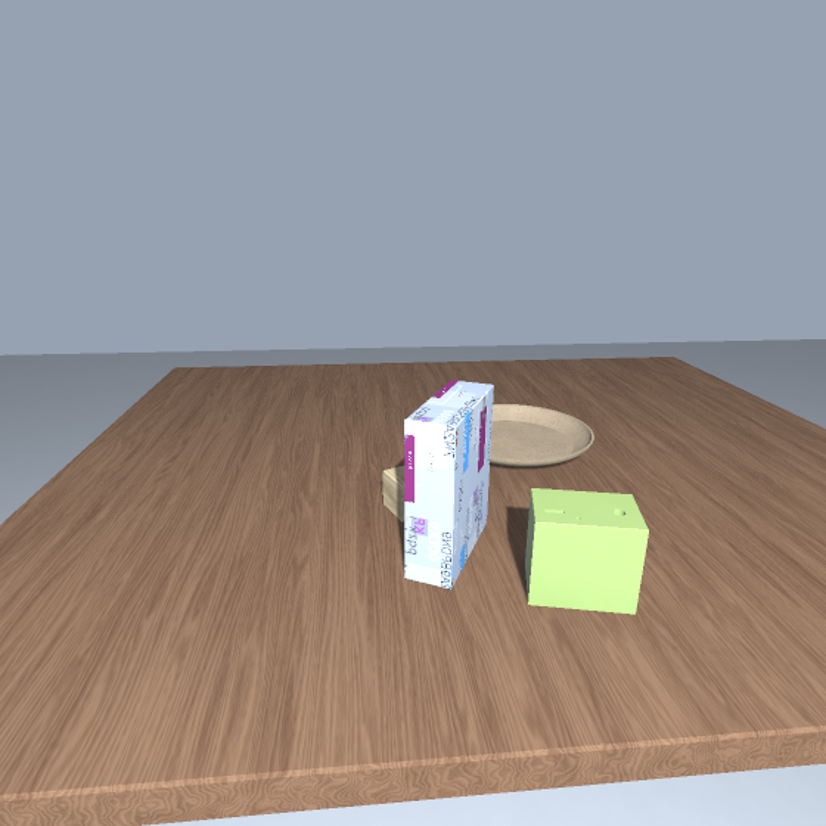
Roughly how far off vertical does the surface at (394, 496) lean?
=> Roughly 0°
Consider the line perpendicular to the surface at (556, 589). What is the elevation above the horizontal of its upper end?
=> Roughly 0°
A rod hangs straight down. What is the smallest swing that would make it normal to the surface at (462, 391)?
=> Roughly 0°
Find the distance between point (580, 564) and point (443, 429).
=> Roughly 138 millimetres
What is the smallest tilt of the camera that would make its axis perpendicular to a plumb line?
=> Roughly 20°
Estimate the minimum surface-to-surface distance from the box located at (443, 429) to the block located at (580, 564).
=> Roughly 46 millimetres
